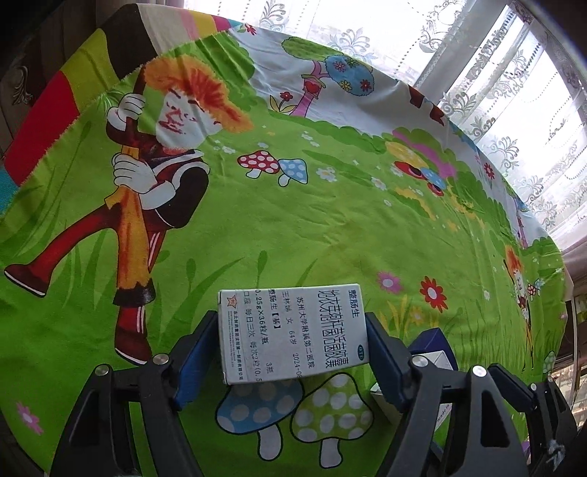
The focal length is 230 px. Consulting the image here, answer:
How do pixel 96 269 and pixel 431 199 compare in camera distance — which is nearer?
pixel 96 269

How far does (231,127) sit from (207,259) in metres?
0.14

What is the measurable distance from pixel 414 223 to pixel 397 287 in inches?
3.37

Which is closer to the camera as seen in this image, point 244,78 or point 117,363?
point 117,363

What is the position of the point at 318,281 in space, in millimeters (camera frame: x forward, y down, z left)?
(152, 19, -20)

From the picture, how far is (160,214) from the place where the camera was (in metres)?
0.14

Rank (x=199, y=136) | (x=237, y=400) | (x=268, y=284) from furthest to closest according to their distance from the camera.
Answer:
(x=199, y=136), (x=268, y=284), (x=237, y=400)

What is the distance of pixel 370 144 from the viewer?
0.854 feet

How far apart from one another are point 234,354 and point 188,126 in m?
0.19

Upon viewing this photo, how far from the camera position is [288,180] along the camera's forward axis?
0.19 m

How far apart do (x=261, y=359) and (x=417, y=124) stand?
437mm

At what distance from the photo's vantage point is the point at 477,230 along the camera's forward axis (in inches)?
10.42

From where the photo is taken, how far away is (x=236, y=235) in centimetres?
15.1

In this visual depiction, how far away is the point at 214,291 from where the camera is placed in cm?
13.0

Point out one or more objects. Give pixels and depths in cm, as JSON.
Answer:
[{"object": "table", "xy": [330, 220], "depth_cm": 17.9}, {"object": "white medicine box", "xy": [292, 332], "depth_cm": 9.1}]

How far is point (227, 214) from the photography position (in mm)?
156

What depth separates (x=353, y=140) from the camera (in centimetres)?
25.0

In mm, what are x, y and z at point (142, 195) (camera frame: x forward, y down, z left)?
(135, -42, 106)
